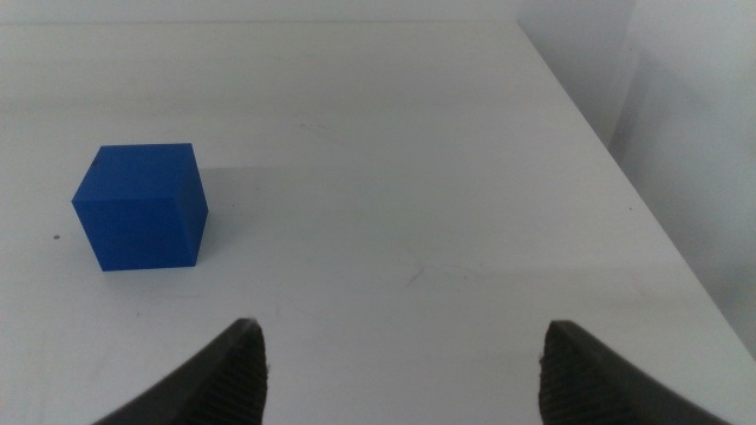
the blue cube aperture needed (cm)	7
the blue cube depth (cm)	27
